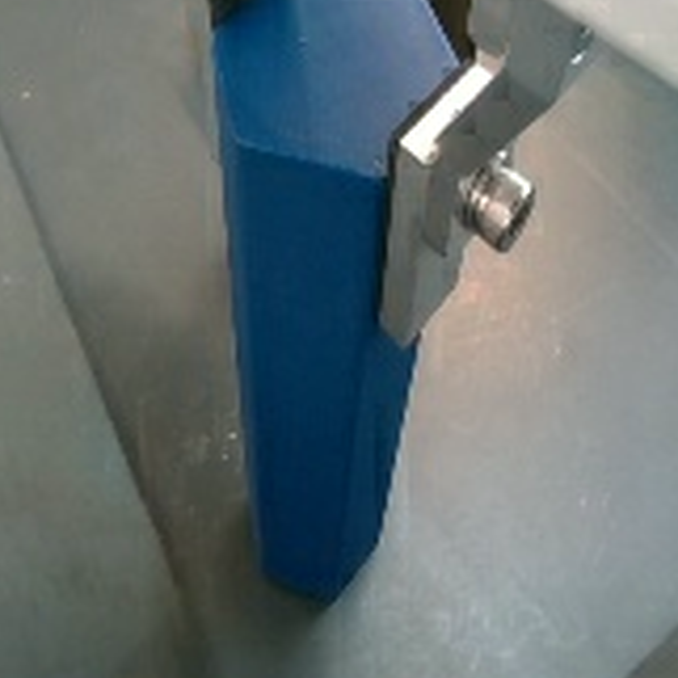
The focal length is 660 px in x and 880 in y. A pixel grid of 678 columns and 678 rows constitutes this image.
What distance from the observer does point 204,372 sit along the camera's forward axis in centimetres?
27.3

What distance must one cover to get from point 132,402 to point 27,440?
5.7 centimetres

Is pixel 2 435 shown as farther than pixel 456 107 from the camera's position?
Yes

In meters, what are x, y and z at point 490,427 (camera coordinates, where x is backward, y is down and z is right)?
(-0.267, 0.027, 0.060)

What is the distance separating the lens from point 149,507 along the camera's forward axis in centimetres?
24.5

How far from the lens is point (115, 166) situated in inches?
12.87

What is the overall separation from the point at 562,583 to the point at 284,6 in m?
0.181

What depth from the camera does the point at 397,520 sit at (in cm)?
24.8

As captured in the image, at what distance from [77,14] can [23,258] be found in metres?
0.168

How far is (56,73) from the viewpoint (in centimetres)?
35.9

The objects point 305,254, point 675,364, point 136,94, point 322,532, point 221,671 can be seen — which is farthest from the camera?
point 136,94

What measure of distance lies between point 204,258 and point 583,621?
0.628 feet

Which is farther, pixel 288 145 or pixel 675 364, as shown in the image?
pixel 675 364

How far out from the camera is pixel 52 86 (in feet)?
1.162

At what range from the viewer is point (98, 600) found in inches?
7.65

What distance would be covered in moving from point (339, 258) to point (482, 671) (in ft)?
0.475

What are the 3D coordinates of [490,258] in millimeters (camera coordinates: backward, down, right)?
(-308, -28, 69)

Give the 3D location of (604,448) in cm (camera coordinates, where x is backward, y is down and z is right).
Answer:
(-26.5, 3.2, 10.4)

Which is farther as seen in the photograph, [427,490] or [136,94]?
[136,94]

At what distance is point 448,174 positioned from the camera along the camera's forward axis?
0.107 m

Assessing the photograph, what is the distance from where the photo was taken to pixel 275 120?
0.384ft

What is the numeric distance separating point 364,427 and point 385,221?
57mm

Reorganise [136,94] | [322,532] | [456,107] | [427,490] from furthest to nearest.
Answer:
[136,94] → [427,490] → [322,532] → [456,107]
